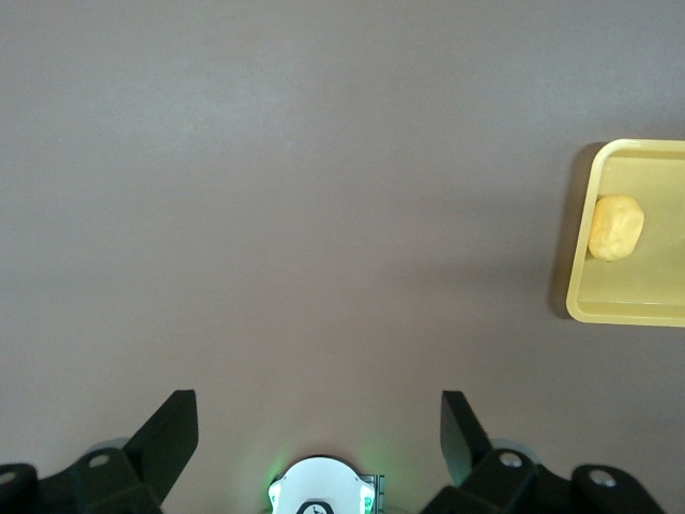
the potato at [615, 226] actual length	4 inches
the potato at [615, 226] distance from viewpoint	22 inches
the tray at [632, 311] camera depth	24 inches
